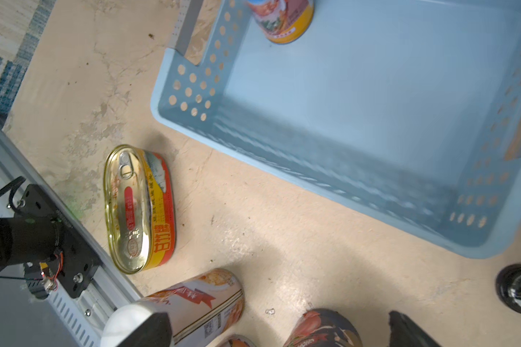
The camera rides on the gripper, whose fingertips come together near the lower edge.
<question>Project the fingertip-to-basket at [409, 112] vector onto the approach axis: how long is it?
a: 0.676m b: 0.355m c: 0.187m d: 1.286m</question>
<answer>c</answer>
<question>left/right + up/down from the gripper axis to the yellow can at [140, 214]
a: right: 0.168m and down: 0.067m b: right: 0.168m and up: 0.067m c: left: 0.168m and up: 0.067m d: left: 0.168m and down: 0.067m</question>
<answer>d</answer>
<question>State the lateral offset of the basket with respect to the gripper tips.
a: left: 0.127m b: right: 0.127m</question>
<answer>b</answer>
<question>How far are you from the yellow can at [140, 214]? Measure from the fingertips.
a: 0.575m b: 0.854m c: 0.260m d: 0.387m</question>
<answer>c</answer>
